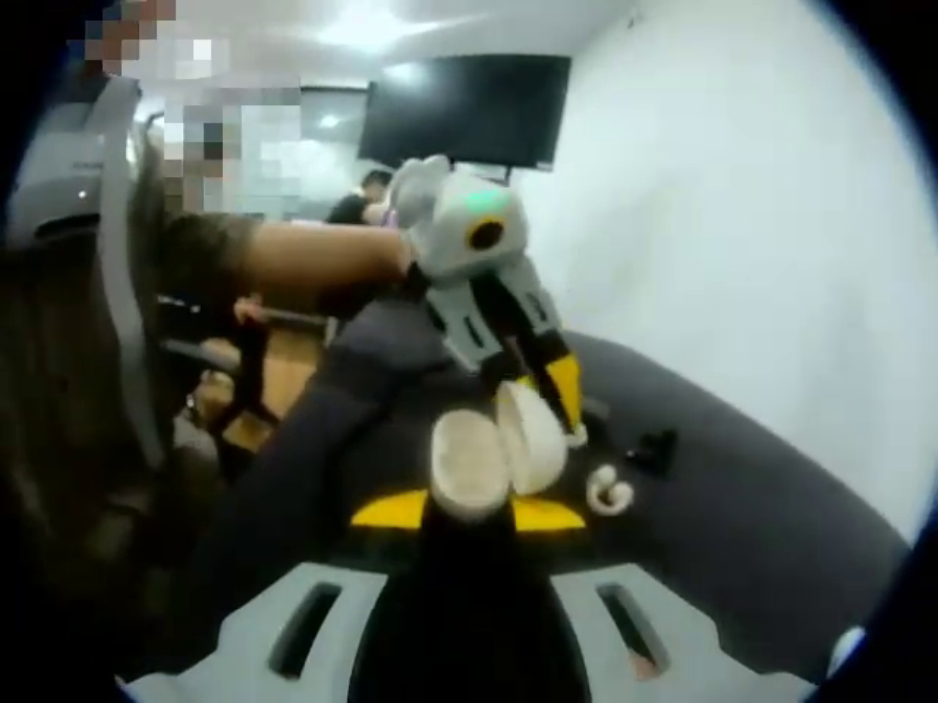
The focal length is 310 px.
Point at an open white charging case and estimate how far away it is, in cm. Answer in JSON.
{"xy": [491, 440], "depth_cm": 12.6}
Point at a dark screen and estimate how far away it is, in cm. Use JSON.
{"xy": [462, 110], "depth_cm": 63.9}
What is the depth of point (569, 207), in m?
1.261
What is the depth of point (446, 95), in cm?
64.0
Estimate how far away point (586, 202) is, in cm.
111.6
